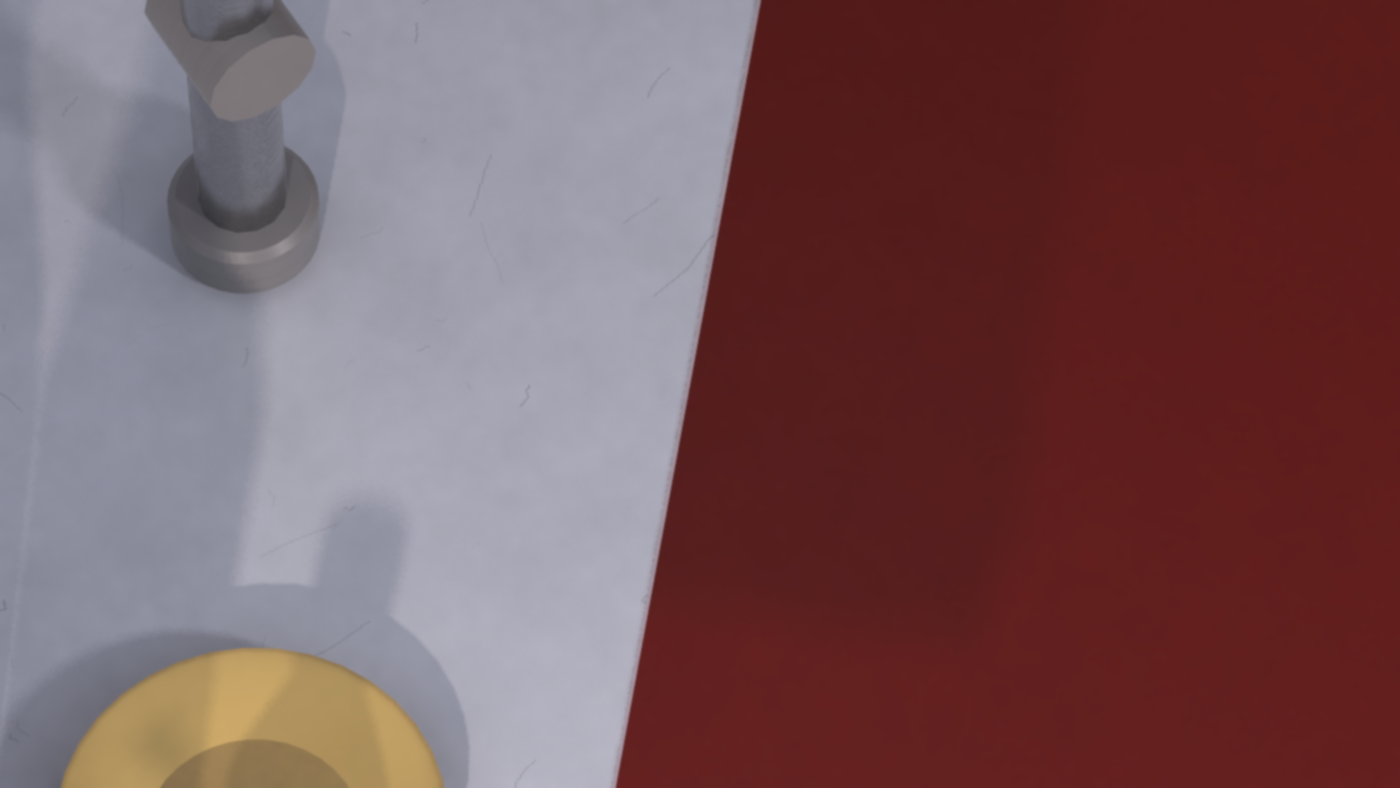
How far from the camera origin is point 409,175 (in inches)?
103.49

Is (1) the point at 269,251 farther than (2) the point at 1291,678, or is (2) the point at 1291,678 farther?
(2) the point at 1291,678

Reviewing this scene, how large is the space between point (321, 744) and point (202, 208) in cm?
27.9

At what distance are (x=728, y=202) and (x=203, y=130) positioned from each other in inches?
44.14

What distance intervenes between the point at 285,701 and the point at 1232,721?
3.549 ft

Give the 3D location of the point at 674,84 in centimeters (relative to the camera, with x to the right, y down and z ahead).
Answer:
(-1.3, -15.3, 266.0)

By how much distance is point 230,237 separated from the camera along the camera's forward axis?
256.6 centimetres

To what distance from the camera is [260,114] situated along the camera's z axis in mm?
2488

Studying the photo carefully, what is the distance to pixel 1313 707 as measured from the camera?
134.50 inches

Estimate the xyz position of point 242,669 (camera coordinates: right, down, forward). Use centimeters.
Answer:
(-21.0, 12.6, 246.8)

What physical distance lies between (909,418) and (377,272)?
963mm

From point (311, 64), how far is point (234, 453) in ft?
0.666

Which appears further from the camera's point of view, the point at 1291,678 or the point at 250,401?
the point at 1291,678

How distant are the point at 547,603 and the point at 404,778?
4.68 inches

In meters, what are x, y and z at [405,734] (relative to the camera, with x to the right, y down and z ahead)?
(-0.134, 0.155, 2.452)

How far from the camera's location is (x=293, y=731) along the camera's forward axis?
8.090 ft

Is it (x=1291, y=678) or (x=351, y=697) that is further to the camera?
(x=1291, y=678)

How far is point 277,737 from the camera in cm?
246.6

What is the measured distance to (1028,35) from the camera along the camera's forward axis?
3.670m

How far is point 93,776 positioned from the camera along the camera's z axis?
8.005ft

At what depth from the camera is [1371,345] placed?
3.554 meters
